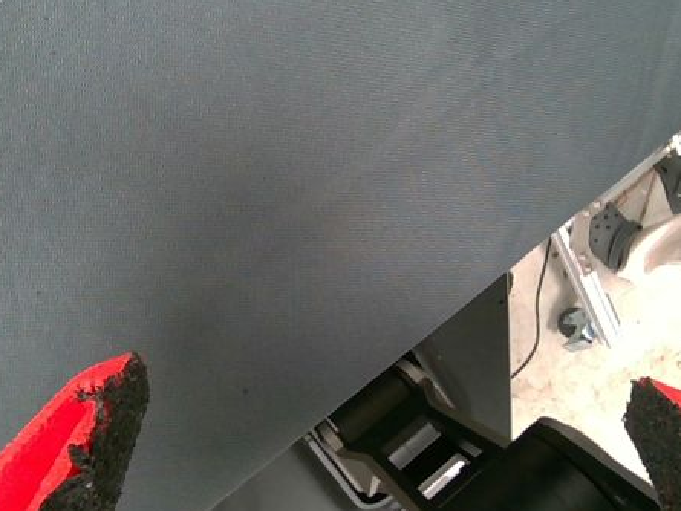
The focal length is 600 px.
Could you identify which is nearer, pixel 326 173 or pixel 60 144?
pixel 60 144

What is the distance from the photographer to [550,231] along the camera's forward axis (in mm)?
224

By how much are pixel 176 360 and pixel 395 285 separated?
0.076 meters

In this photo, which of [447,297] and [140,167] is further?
[447,297]

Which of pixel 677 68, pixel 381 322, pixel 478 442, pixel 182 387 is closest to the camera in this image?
pixel 182 387

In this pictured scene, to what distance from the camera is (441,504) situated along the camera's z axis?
53.0 cm

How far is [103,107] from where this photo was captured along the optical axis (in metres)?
0.162

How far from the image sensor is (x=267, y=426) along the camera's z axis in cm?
19.7

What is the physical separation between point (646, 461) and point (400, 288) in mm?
116

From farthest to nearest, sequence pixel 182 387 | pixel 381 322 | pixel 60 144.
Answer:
pixel 381 322, pixel 182 387, pixel 60 144

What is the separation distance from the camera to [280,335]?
19.4 centimetres

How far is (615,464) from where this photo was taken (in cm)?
44.7

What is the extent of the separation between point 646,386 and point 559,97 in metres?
0.148

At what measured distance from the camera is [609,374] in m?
1.300

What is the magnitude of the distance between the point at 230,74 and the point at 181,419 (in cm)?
10.7

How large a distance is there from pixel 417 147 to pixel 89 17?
0.347 feet

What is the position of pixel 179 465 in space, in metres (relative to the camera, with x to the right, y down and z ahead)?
(-0.051, 0.067, 0.189)

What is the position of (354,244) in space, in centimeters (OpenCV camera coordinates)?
(0.5, -0.4, 19.7)

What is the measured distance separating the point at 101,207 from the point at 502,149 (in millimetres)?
135

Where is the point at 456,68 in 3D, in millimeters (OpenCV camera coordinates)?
(39, -63, 199)

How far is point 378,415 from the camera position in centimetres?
77.9

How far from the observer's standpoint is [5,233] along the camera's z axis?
0.523ft

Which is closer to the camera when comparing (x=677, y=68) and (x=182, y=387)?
(x=182, y=387)
